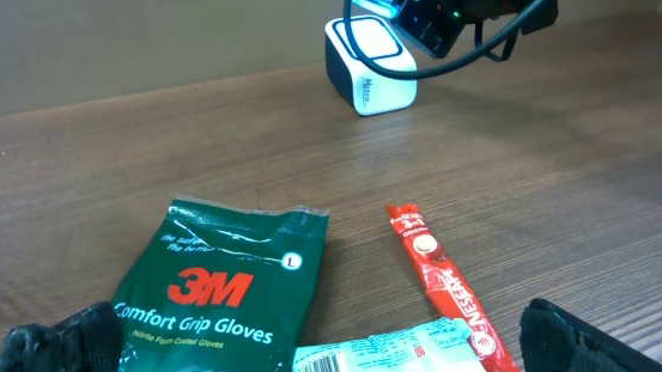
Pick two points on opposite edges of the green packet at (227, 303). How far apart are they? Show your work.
Real size ≈ 13.3 cm
Edge pixels: (114, 296), (306, 309)
Size in the image = √((306 - 114)² + (309 - 296)²) = 192 px
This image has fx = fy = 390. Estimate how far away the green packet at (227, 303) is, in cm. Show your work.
Depth = focal length · real size / size in the image = 390 · 13.3 / 192 = 27.0 cm
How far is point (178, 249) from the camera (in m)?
0.29
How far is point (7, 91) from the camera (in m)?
0.50
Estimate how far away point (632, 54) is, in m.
0.64
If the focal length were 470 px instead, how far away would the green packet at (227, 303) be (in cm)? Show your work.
Depth = focal length · real size / size in the image = 470 · 13.3 / 192 = 32.6 cm
